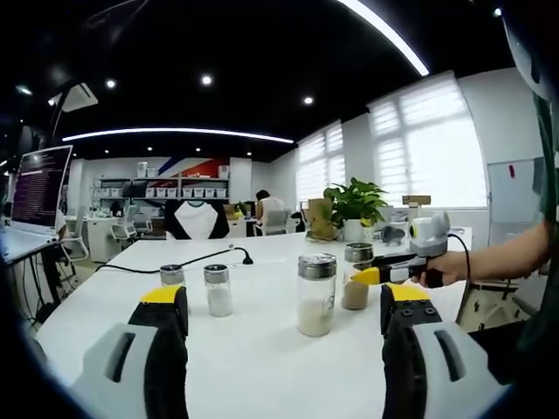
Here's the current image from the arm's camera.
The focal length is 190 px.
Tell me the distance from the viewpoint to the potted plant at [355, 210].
It's about 0.926 m away.
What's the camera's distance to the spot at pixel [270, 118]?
The spot at pixel [270, 118] sits about 3.633 m away.
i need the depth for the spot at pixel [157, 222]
3.831 m.
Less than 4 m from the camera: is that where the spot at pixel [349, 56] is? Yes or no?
yes
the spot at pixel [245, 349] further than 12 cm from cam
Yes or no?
yes
